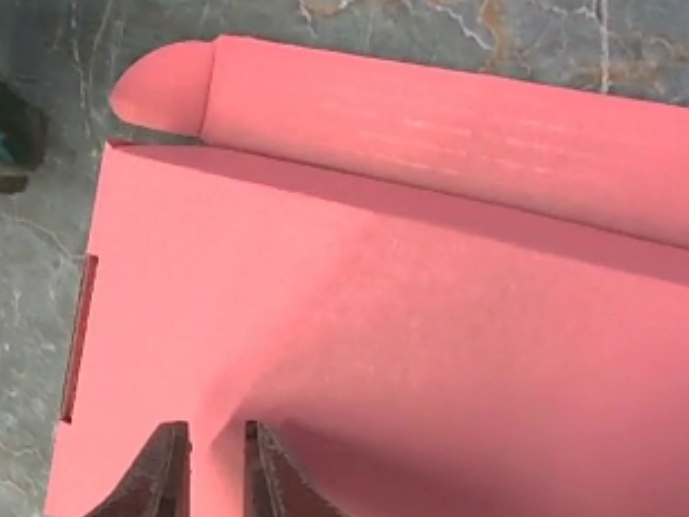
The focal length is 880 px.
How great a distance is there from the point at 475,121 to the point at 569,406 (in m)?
0.058

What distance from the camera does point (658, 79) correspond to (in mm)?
157

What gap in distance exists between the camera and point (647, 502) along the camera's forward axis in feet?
0.412

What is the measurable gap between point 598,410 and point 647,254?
28 mm

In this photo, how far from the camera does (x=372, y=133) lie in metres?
0.173

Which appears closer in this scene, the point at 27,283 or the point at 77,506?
the point at 77,506

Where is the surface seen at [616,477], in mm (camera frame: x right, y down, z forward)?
(38, 31, 128)

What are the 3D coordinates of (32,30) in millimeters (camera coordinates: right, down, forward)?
(-77, -57, 214)

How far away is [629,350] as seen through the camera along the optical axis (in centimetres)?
12.8

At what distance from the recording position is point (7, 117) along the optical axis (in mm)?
158

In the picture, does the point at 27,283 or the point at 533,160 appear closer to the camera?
the point at 533,160

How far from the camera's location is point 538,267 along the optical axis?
5.24 inches

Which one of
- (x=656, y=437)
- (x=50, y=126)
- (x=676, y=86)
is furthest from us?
(x=50, y=126)

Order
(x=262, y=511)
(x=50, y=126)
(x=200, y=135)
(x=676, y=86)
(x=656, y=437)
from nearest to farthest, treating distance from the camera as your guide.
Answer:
(x=262, y=511)
(x=656, y=437)
(x=676, y=86)
(x=200, y=135)
(x=50, y=126)

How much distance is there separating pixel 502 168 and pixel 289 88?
4.7 centimetres

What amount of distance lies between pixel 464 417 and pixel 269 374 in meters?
0.034

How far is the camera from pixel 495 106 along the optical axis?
0.164 metres

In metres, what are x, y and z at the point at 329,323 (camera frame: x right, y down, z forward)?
(-0.003, 0.011, 0.145)

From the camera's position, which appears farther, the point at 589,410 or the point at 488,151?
the point at 488,151

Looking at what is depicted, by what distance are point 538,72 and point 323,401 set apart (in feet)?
0.231

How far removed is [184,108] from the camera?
18.8cm

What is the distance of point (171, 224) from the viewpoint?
158mm

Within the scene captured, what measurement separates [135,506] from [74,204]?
12.1cm
